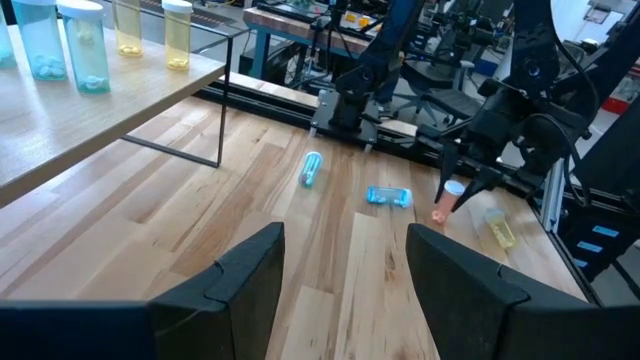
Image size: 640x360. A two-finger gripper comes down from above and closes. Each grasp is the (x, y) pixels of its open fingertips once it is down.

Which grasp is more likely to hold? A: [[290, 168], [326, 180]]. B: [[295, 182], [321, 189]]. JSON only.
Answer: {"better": "A", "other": "slips"}

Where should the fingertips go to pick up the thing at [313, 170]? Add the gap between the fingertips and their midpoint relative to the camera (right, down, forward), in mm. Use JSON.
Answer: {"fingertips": [[296, 167], [323, 176]], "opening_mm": 42, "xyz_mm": [-18, -16, 489]}

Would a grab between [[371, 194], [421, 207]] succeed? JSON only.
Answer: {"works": false, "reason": "finger_hits_object"}

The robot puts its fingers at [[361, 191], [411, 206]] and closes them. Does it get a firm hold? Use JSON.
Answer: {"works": true}

